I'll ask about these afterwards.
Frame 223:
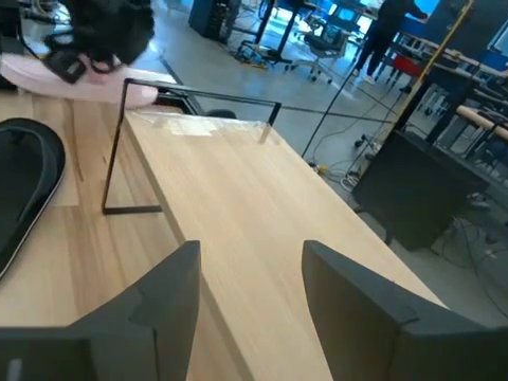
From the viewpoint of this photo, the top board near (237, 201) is 0.31 m away.
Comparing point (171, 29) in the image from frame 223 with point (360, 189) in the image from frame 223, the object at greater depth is point (171, 29) in the image from frame 223.
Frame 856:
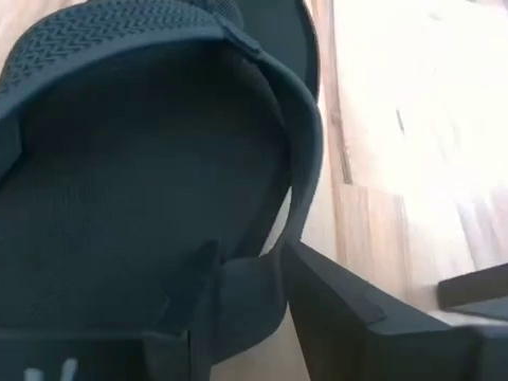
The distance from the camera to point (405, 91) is 0.21 m.
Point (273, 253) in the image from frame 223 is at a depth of 0.27 m.
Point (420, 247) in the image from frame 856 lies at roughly 0.16 m from the camera.
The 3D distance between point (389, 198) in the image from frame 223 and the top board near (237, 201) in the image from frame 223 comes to 2.27 m.
